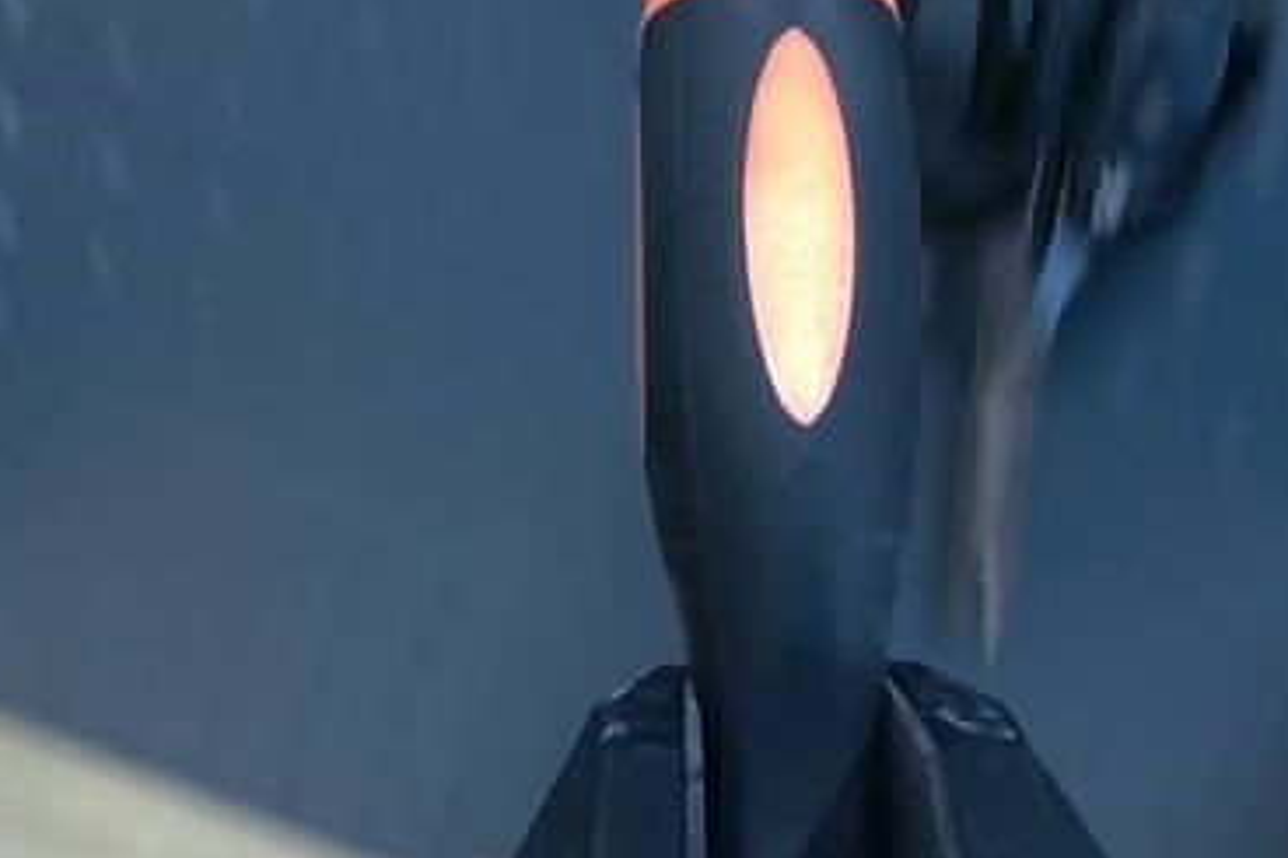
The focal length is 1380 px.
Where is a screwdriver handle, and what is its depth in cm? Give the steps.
Location: (778, 190)
Edges: (645, 423), (915, 423)
Apparent size = 915 - 645 = 270 px
Actual size: about 2.3 cm
Distance from the camera = focal length * actual size / apparent size = 1380 * 2.3 / 270 = 11.8 cm
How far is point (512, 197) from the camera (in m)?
0.283
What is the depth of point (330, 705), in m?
0.370
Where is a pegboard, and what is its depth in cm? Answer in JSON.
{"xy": [110, 243], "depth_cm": 30.3}
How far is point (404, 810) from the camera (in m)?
0.388
